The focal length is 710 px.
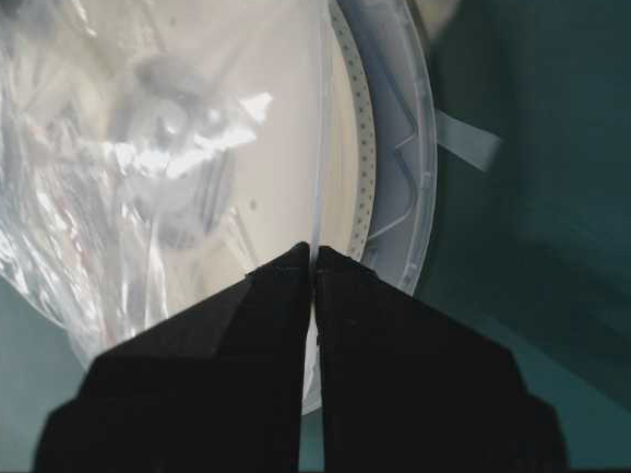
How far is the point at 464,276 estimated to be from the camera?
0.161 metres

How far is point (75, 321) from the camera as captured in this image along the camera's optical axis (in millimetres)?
260

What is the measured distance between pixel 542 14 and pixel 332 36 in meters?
0.050

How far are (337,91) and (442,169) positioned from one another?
0.108 ft

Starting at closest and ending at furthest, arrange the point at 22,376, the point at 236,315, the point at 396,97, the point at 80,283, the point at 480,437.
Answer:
the point at 480,437 < the point at 236,315 < the point at 396,97 < the point at 80,283 < the point at 22,376

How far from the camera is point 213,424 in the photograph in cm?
7.9

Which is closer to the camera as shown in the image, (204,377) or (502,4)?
(204,377)

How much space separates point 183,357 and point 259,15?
11.8 cm

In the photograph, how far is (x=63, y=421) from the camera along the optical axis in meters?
0.080

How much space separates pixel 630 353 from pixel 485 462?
7.8 centimetres

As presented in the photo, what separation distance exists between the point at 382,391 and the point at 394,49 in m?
0.105

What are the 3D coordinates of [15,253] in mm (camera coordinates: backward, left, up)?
(-277, 117, -7)

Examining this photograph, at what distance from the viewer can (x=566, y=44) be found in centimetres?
14.1

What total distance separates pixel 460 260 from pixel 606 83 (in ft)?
0.159

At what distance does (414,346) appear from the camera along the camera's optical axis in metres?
0.090

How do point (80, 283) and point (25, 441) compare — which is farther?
point (25, 441)

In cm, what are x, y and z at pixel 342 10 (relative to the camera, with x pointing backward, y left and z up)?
(-16.9, -0.6, 5.4)

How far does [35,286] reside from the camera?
274mm

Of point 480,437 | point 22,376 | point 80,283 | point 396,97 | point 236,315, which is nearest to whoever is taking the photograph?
point 480,437

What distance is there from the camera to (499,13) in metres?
0.149

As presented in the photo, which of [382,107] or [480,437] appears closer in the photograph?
[480,437]

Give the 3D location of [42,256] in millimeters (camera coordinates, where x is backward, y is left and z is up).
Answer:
(-266, 102, -7)

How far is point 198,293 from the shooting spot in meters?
0.217
